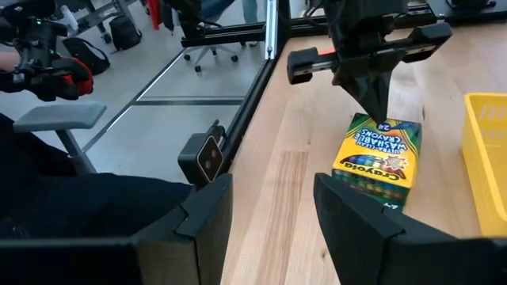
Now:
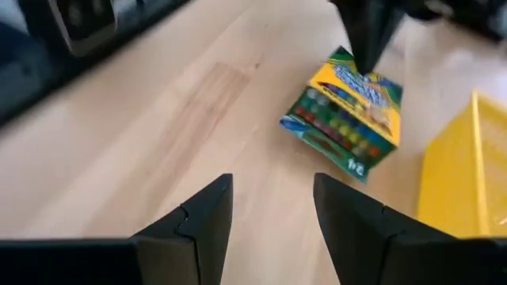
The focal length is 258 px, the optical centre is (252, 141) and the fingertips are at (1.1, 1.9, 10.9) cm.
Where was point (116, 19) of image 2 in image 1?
[222, 155]
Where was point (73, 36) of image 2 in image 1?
[209, 174]
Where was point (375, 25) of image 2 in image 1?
[371, 91]
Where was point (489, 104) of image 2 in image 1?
[484, 95]
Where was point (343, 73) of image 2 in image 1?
[363, 136]
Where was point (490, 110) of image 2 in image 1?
[488, 98]
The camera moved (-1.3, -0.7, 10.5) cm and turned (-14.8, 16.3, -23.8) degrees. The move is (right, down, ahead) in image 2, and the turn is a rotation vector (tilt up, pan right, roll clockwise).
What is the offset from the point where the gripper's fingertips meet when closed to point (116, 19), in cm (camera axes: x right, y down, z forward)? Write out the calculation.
Match in image 1: (222, 155)
Lens distortion: small
Corrected for the turn = (222, 155) rotated by (14.8, -16.3, 23.8) degrees = (154, 56)
Shift in x = 154 − 116 = 38 px
Pixels from centre = 154 − 252 = -98 px
Depth = (focal length × move right − pixels from centre × move ahead) / shift = (258 × (-1.3) − (-98) × 10.5) / 38 = (-335.4 − (-1029)) / 38 = 693.6 / 38 = 18.3 cm
Right of the camera ≈ -9.7 cm
Down from the camera ≈ -8.8 cm
From the fingertips = (right, down, depth) − fingertips = (-9.7, -8.8, 18.3) − (1.1, 1.9, 10.9) = (-10.8, -10.7, 7.4) cm
Is that point where the fingertips would close? no
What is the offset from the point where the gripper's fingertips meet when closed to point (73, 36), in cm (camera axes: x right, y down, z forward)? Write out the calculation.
Match in image 1: (209, 174)
Lens distortion: small
Corrected for the turn = (209, 174) rotated by (14.8, -16.3, 23.8) degrees = (132, 70)
Shift in x = 132 − 73 = 59 px
Pixels from centre = 132 − 252 = -120 px
Depth = (focal length × move right − pixels from centre × move ahead) / shift = (258 × (-1.3) − (-120) × 10.5) / 59 = (-335.4 − (-1260)) / 59 = 924.6 / 59 = 15.7 cm
Right of the camera ≈ -11.0 cm
Down from the camera ≈ -6.5 cm
From the fingertips = (right, down, depth) − fingertips = (-11.0, -6.5, 15.7) − (1.1, 1.9, 10.9) = (-12.1, -8.4, 4.8) cm
Is that point where the fingertips would close? no
